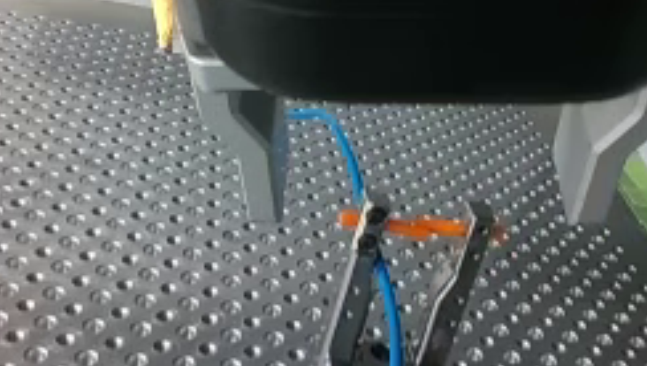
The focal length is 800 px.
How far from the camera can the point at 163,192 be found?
0.472 metres

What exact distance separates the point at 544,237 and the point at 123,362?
0.281 meters

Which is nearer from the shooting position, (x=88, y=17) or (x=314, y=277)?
(x=314, y=277)

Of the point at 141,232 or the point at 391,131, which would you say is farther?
the point at 391,131

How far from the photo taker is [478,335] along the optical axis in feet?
1.346

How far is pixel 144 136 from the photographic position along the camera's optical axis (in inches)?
20.39

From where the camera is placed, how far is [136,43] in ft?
2.108

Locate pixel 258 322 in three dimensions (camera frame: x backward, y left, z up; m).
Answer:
(-0.389, 0.031, -0.066)

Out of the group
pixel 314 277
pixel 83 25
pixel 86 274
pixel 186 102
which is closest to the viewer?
pixel 86 274

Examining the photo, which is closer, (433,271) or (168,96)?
(433,271)

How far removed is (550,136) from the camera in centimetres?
65.4

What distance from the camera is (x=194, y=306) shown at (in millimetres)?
392

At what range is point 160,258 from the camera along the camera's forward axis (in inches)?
16.31

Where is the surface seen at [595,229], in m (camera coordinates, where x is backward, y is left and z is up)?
(-0.533, -0.182, -0.031)

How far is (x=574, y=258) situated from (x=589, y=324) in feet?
0.212

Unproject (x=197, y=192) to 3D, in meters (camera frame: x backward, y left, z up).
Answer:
(-0.477, 0.074, -0.005)

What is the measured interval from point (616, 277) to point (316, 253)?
0.616ft

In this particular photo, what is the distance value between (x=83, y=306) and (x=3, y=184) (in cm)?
10.9

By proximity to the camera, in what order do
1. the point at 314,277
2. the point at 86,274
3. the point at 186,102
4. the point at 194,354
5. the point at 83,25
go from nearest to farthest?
the point at 194,354 → the point at 86,274 → the point at 314,277 → the point at 186,102 → the point at 83,25

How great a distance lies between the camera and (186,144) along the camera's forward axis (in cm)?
52.0

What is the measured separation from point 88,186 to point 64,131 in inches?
2.56

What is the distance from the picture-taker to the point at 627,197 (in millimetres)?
584

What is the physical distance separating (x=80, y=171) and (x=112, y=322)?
0.130 meters
